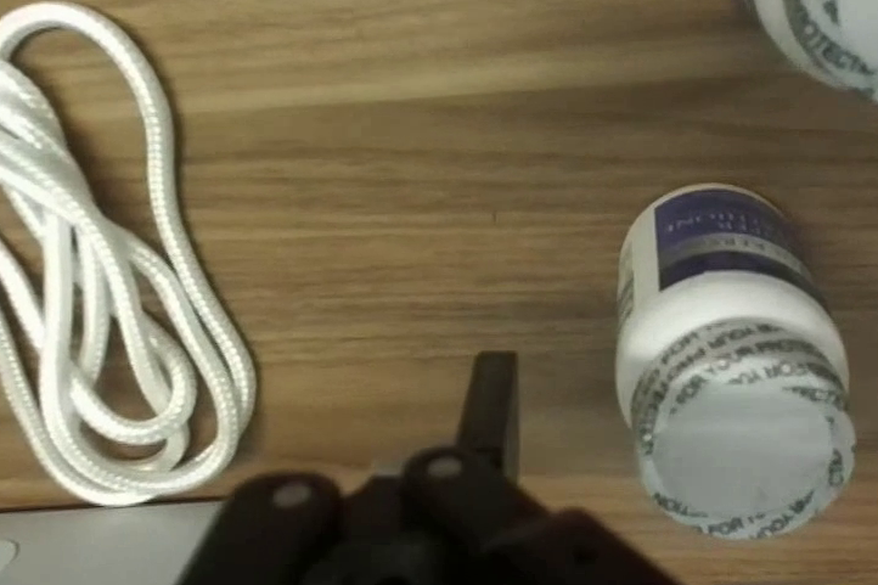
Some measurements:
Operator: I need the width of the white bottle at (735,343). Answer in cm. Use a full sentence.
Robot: The true width of the white bottle at (735,343) is 4 cm.
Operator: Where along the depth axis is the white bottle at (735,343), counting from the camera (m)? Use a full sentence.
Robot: The camera is separated from the white bottle at (735,343) by 0.15 m.
